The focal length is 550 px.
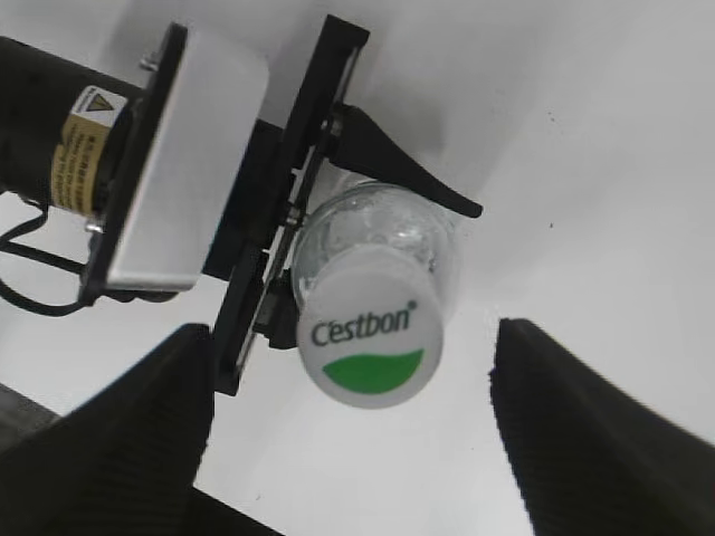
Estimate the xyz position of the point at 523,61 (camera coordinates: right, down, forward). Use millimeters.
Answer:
(79, -90, 267)

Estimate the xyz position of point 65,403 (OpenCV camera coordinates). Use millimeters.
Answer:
(-171, 91, 322)

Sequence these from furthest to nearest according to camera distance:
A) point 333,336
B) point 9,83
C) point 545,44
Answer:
point 545,44 > point 9,83 > point 333,336

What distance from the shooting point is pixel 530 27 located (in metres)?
0.263

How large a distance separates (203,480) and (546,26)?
1.011 ft

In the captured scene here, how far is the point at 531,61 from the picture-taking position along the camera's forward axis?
0.266 meters

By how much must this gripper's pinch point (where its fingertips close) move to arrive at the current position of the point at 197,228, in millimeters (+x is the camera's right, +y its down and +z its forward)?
(-41, -30, 21)

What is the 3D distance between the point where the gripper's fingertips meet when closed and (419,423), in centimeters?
20.1

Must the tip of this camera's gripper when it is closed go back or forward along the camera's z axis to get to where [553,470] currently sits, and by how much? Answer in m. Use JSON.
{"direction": "back", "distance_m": 0.030}

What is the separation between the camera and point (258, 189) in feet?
0.633

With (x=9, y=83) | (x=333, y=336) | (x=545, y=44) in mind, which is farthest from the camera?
(x=545, y=44)

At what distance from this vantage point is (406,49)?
27.1 centimetres

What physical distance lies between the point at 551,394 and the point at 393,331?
33mm

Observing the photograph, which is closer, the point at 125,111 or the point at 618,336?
the point at 125,111

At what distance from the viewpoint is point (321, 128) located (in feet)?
0.707

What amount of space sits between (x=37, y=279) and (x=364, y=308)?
0.868ft

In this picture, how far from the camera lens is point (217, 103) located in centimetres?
13.7

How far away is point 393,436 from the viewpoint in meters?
0.308

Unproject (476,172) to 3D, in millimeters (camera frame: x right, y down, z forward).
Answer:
(59, -38, 278)

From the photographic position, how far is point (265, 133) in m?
0.203

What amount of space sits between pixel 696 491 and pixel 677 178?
24.5 centimetres

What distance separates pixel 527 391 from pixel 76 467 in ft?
0.240

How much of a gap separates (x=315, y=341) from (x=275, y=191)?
9.3 centimetres

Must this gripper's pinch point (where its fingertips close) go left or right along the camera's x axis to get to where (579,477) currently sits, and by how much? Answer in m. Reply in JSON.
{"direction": "right", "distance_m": 0.033}

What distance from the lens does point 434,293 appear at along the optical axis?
116mm

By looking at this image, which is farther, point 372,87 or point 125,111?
point 372,87

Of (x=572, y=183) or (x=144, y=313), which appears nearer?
(x=572, y=183)
